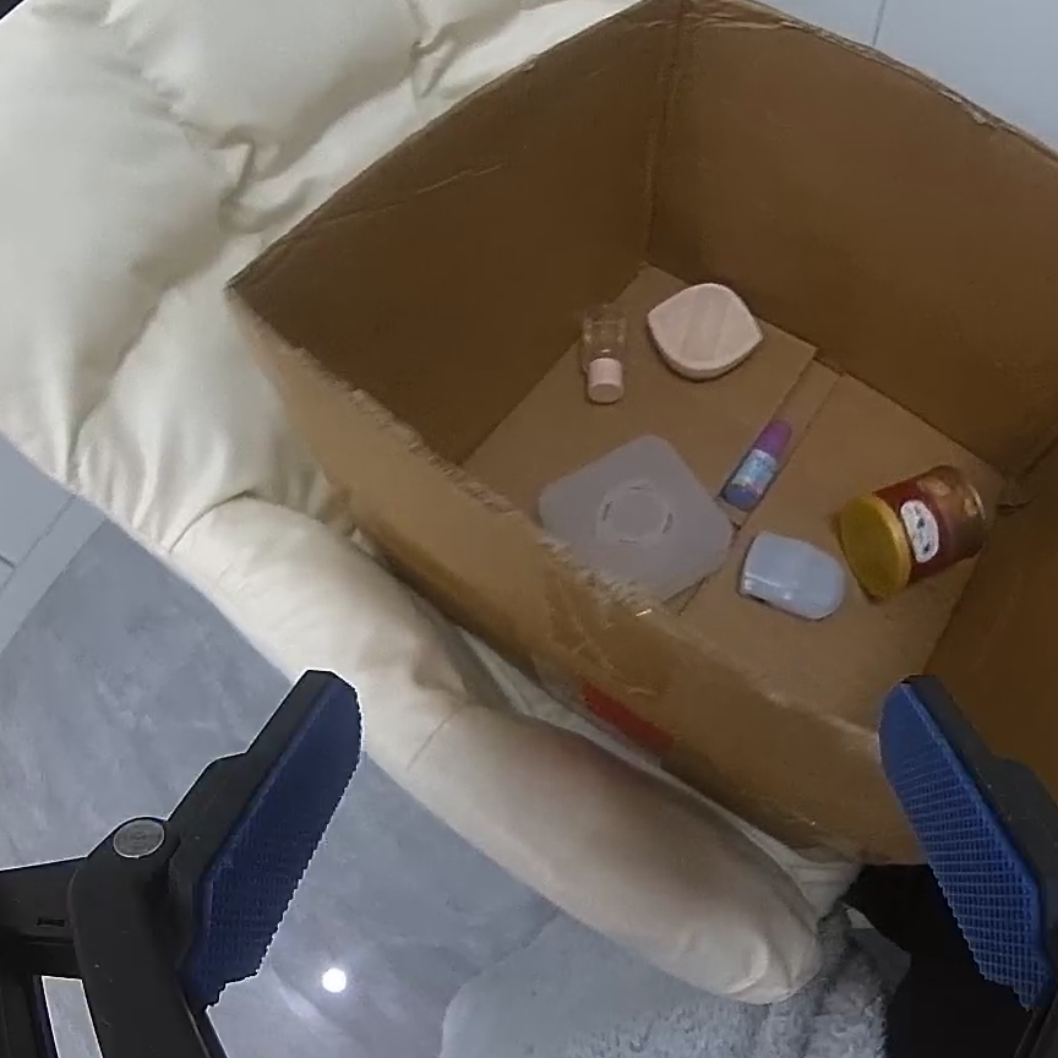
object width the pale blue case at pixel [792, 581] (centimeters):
4
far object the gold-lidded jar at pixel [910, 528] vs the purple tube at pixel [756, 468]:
purple tube
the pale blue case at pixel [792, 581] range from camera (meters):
0.39
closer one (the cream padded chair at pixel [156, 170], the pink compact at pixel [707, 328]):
cream padded chair
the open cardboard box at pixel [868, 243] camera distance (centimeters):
38
